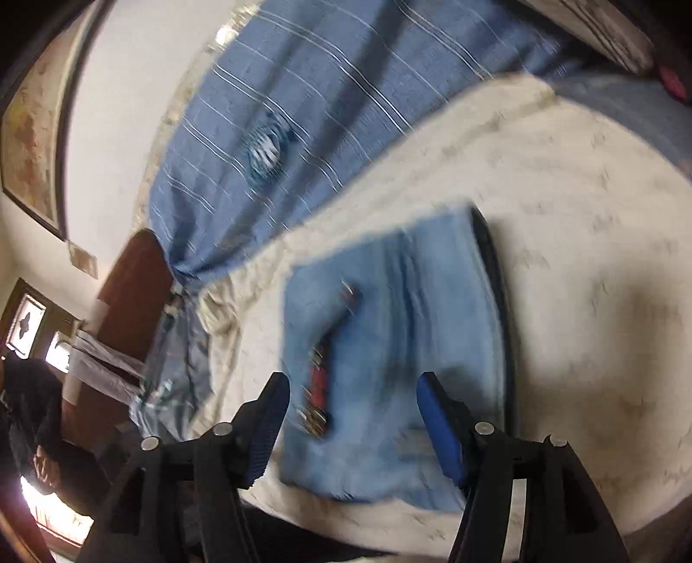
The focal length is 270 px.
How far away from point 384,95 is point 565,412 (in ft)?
1.41

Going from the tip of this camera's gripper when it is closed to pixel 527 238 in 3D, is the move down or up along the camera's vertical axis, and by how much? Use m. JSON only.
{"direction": "up", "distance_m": 0.080}

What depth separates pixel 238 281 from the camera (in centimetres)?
58.0

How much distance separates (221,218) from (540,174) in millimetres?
602

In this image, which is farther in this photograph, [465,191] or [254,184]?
[254,184]

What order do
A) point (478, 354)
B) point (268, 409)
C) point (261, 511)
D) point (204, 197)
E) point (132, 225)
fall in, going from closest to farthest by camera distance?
point (268, 409) < point (478, 354) < point (261, 511) < point (204, 197) < point (132, 225)

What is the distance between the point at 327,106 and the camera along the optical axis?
0.33 meters

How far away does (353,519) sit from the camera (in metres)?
0.17

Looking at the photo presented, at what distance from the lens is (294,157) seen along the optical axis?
15.98 inches

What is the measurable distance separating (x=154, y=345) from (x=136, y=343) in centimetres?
26.2

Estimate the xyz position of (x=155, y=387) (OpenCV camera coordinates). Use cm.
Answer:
(-50.2, 21.5, 52.2)

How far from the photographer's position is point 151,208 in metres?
0.61

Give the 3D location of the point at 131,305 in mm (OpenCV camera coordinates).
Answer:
(-858, 4, 778)

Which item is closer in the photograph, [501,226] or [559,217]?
[559,217]

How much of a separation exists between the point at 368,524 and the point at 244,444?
0.553 ft

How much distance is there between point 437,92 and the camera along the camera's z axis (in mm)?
267

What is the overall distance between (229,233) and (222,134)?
0.22 m

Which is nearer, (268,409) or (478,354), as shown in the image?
(268,409)

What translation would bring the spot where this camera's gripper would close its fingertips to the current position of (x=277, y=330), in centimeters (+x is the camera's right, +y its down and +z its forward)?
(-11.2, 0.4, 26.6)

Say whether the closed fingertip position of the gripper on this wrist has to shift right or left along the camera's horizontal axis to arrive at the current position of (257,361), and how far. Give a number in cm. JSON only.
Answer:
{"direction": "left", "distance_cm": 15.5}

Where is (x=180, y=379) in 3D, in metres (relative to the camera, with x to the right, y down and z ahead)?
(-0.409, 0.181, 0.526)

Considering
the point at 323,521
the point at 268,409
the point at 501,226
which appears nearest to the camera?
the point at 268,409

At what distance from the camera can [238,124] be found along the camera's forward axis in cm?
40.3

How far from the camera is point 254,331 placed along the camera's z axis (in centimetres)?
48.3

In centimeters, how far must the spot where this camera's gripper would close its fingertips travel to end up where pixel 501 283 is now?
10.6

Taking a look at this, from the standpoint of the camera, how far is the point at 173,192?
528mm

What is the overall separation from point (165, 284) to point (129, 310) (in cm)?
19.2
